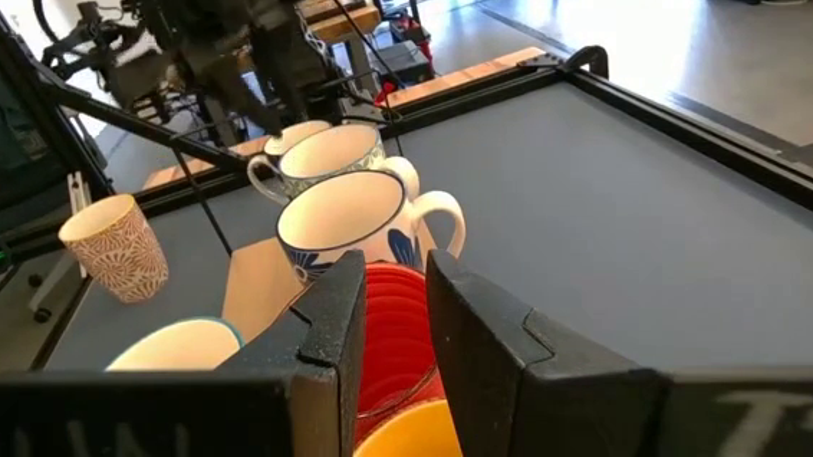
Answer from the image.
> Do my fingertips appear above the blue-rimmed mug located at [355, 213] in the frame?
No.
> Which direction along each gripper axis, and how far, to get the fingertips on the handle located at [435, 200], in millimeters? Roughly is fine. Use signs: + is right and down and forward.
(35, 50, 179)
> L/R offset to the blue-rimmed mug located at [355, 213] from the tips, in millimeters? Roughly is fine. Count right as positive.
-16
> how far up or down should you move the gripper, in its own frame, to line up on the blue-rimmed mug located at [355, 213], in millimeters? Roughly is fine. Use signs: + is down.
65
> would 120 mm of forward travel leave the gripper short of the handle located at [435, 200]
Yes.
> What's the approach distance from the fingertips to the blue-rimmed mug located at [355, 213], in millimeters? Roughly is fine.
195
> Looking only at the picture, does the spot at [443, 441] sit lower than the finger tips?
Yes.
